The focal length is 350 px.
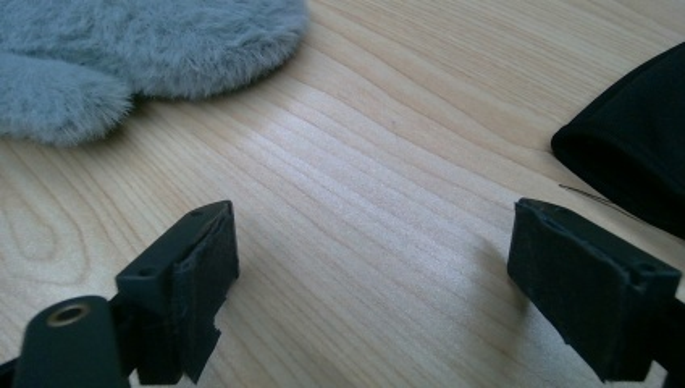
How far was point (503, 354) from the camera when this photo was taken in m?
0.092

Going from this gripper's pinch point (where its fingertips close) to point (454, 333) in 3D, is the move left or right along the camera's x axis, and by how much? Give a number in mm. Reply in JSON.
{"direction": "right", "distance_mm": 21}

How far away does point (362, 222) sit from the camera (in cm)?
11.0

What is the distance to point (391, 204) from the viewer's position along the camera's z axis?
113 mm

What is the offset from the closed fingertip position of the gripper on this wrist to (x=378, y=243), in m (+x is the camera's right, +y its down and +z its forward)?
(0.002, 0.008, -0.006)

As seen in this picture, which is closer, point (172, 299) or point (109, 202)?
point (172, 299)

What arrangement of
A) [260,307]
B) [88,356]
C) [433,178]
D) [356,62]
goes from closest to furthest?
1. [88,356]
2. [260,307]
3. [433,178]
4. [356,62]

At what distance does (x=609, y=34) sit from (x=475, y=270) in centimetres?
13.2

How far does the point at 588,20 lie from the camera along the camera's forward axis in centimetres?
15.9

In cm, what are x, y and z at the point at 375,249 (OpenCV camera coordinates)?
(1.0, 1.7, 10.6)

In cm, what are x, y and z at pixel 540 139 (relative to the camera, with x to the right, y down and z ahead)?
(7.2, -1.9, 12.6)

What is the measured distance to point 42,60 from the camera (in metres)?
0.114

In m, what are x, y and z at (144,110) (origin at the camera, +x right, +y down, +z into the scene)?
(-0.074, -0.031, 0.132)

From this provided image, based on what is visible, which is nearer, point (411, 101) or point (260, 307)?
point (260, 307)

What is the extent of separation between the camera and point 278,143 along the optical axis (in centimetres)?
12.5

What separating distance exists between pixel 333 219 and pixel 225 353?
48 mm

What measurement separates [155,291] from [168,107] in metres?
0.097

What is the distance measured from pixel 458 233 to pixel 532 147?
46mm

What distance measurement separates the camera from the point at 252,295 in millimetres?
99

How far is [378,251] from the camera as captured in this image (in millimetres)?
105

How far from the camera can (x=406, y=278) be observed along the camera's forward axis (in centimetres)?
10.1

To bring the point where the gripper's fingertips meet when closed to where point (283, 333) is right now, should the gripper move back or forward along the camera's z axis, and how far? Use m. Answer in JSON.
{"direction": "back", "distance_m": 0.018}

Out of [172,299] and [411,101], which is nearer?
[172,299]

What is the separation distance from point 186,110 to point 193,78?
1.5 centimetres

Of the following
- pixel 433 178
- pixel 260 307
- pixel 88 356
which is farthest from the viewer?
pixel 433 178

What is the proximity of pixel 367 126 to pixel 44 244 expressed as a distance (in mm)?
109

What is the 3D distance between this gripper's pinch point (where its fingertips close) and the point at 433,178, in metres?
0.026
